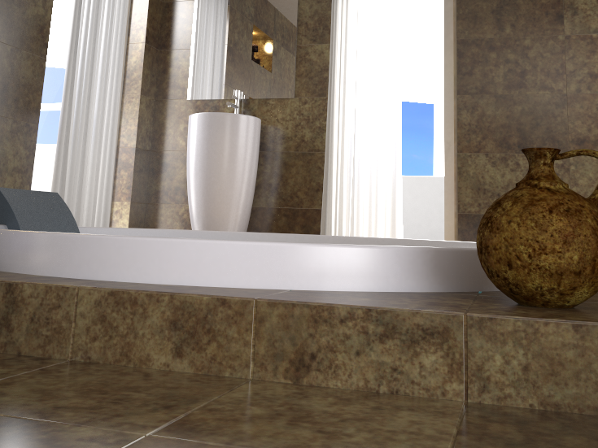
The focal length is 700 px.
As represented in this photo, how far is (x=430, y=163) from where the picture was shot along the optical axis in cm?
2033

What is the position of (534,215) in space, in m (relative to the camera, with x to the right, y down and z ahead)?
(0.39, -0.02, 1.17)

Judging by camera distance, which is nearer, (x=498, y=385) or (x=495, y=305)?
(x=498, y=385)

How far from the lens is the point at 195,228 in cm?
435

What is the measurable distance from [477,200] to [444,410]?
10.8 ft

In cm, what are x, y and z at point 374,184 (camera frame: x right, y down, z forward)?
(46, -25, 435)

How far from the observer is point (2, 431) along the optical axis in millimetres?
867

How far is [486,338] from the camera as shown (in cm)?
109

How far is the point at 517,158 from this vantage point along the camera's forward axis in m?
4.14

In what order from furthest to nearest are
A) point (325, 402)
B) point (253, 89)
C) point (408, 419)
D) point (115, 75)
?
1. point (253, 89)
2. point (115, 75)
3. point (325, 402)
4. point (408, 419)

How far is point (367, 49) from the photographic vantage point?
4380 mm

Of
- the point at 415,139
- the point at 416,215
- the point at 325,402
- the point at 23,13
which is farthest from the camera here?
the point at 415,139

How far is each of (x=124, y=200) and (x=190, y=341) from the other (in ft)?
11.8

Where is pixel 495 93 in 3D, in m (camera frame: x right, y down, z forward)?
(1.19, -0.78, 4.17)

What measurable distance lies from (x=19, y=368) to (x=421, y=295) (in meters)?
0.70

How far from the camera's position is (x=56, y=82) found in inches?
186

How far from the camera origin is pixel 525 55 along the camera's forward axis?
13.5ft

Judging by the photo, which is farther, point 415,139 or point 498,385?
point 415,139

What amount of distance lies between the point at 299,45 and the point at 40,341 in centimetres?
355

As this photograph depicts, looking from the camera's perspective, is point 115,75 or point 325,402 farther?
point 115,75

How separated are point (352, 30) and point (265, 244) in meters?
3.30

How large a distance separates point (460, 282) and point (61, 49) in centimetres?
402

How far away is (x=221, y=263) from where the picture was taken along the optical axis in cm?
137
